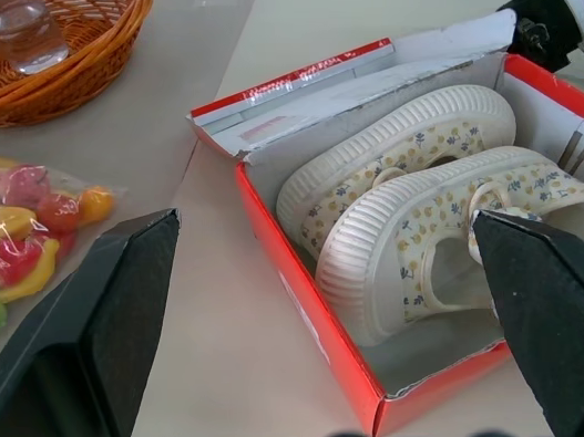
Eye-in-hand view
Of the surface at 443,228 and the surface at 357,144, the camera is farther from the surface at 357,144.
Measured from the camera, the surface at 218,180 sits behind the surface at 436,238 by 12 cm.
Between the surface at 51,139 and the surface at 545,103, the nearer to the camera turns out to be the surface at 545,103.
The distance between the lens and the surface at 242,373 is 24 cm.
